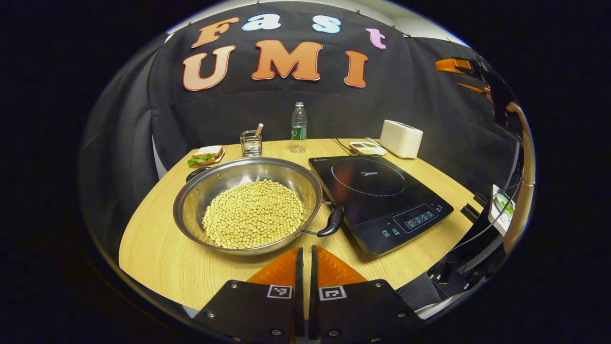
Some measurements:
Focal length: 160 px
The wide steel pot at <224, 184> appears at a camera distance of 33.3 cm.
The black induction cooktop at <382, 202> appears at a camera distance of 26.8 cm.
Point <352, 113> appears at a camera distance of 79.2 cm.
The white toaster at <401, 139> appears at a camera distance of 54.8 cm.
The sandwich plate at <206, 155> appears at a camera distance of 47.7 cm.
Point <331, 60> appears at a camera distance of 60.2 cm.
